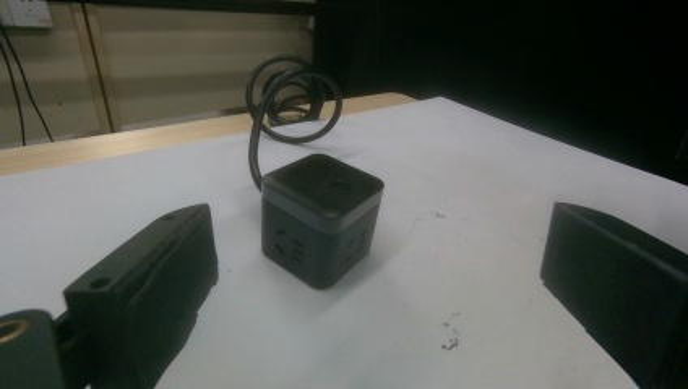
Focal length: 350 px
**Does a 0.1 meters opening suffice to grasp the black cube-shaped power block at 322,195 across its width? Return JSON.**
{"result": true}

